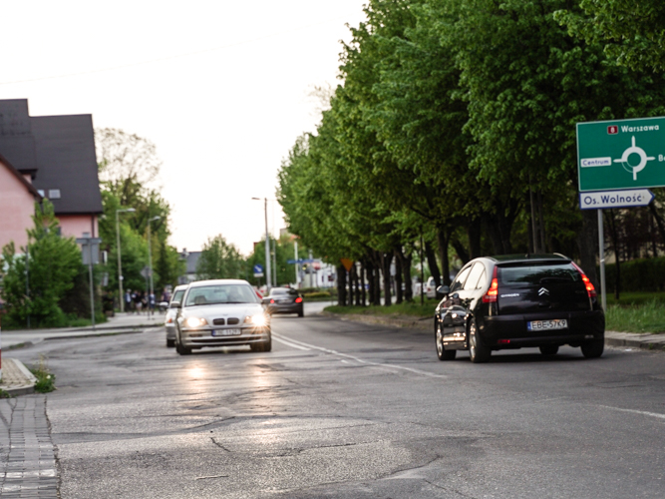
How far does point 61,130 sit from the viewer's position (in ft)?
262

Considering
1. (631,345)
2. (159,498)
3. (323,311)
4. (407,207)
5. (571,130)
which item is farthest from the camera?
(323,311)

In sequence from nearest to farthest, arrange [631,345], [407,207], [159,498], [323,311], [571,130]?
[159,498] < [631,345] < [571,130] < [407,207] < [323,311]

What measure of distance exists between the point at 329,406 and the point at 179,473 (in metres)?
3.81

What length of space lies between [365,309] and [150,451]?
1740 inches

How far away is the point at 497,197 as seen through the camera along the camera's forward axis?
31352mm

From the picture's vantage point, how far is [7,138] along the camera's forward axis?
2726 inches

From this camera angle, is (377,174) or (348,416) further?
(377,174)

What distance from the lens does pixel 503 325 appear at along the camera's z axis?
15410 mm

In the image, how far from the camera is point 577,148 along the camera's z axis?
76.0ft

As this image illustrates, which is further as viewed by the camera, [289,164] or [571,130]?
[289,164]

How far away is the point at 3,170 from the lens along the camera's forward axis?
59.9 metres

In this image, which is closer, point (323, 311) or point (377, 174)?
point (377, 174)

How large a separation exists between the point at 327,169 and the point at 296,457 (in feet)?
120

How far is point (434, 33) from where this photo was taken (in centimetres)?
2676

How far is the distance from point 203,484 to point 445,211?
2737 centimetres

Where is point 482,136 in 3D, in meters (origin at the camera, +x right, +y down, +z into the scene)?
(3.34, -2.52, 24.64)

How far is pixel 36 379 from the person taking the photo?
51.4 ft

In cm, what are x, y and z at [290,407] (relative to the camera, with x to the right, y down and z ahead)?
(-42, 157, 1100)

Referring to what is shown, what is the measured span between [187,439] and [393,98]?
67.7 feet

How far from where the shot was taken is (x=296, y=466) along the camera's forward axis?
285 inches

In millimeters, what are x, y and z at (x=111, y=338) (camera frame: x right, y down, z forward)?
(-7159, 2886, 35844)

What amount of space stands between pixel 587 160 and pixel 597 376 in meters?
11.5
